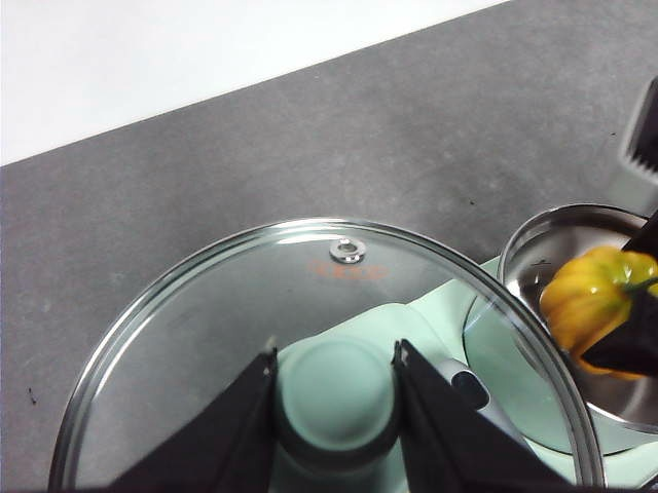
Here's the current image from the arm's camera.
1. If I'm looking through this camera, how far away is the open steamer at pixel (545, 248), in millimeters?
323 mm, roughly.
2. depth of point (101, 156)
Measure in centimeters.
Around 53.2 cm.
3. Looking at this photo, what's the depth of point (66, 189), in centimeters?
Roughly 50.4 cm.
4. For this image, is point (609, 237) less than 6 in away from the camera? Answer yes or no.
No
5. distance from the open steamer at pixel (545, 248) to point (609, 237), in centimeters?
Close to 4.9 cm.
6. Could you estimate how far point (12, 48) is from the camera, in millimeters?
433 mm from the camera.
